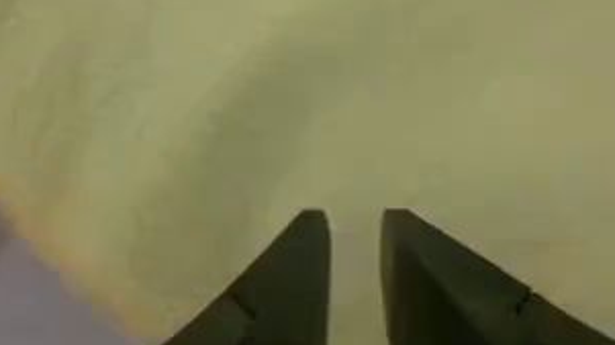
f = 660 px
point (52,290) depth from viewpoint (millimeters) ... 126
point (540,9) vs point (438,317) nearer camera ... point (438,317)
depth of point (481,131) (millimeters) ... 125
